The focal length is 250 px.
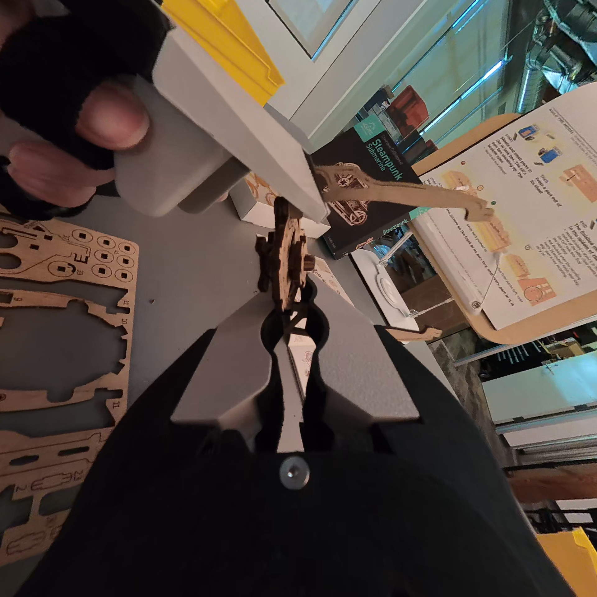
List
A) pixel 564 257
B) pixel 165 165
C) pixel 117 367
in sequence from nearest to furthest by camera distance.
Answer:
1. pixel 165 165
2. pixel 117 367
3. pixel 564 257

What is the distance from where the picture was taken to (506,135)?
1.335 ft

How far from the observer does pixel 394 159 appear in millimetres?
405

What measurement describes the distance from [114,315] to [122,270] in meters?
0.036

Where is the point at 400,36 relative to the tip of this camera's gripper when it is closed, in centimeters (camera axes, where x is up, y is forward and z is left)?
(270.1, 244.2, -106.0)

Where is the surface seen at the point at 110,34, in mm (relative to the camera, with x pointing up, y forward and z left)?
(67, 64, 48)

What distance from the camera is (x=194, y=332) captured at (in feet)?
0.617

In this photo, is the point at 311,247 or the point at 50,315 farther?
the point at 311,247

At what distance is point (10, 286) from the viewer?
129 mm

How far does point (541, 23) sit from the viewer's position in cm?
279.3

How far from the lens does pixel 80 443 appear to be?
11.7cm

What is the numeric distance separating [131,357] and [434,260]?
440 millimetres

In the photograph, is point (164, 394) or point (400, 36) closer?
point (164, 394)

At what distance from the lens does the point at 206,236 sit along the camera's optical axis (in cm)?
24.7

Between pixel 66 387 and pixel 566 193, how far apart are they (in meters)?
0.605

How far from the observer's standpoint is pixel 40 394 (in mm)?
115

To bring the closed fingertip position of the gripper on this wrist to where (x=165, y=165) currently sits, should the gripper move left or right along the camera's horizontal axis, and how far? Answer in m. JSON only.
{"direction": "left", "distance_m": 0.045}

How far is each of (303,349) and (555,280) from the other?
393 mm

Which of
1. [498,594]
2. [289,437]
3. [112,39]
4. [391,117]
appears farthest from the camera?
[391,117]

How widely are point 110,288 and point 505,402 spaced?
483.8cm

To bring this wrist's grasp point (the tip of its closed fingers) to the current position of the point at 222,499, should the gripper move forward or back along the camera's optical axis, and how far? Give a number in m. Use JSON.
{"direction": "back", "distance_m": 0.107}

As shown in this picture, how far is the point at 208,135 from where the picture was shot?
81 mm

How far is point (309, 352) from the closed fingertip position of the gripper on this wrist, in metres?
0.136

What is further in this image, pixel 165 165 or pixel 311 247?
pixel 311 247

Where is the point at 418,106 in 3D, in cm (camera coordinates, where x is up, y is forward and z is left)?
(249.8, 326.3, -157.0)

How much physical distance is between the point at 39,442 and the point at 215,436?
107 millimetres

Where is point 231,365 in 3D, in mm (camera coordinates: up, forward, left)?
(-21, 79, 21)
